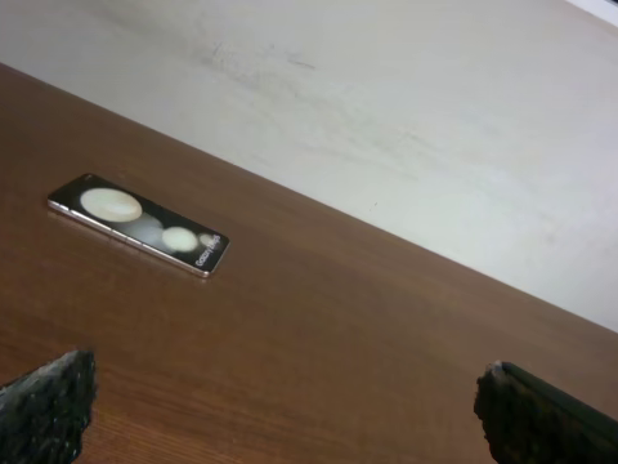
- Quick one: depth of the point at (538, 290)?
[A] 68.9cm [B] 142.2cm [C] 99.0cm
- [A] 68.9cm
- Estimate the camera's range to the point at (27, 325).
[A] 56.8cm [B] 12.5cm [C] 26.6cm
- [C] 26.6cm
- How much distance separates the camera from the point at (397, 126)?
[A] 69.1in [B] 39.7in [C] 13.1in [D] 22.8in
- [D] 22.8in
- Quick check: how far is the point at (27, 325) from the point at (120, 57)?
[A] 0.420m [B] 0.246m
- [A] 0.420m
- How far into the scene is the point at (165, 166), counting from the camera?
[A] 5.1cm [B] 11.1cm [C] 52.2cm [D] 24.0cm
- [C] 52.2cm
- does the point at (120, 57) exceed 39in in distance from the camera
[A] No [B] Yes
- [A] No
